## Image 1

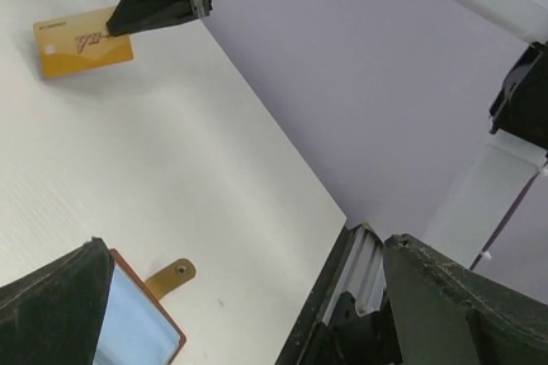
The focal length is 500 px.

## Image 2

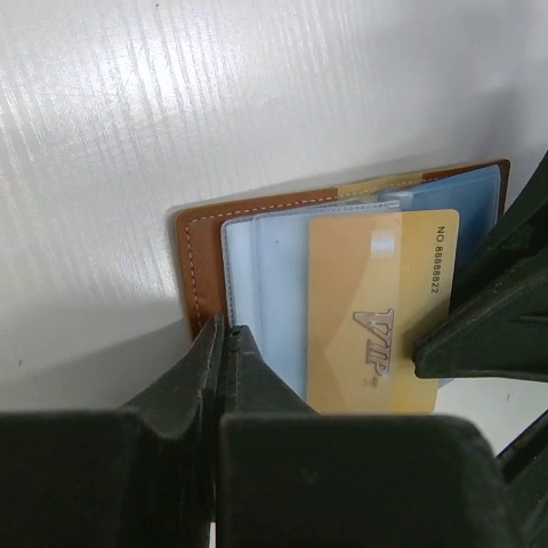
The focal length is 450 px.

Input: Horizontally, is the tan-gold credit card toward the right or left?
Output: right
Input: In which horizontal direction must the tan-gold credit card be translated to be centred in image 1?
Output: right
